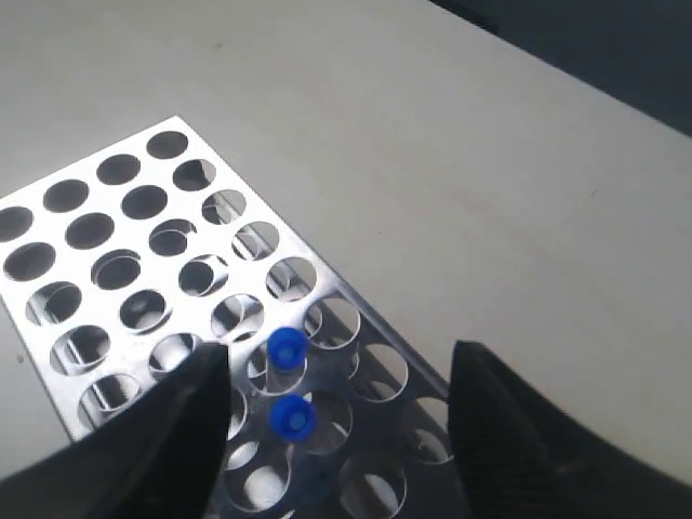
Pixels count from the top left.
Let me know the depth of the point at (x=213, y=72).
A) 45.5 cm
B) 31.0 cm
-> A
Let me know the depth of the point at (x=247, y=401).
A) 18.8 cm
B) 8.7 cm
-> A
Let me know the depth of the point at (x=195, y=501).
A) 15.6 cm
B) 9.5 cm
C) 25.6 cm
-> B
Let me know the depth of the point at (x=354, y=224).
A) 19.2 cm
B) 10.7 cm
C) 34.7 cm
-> C
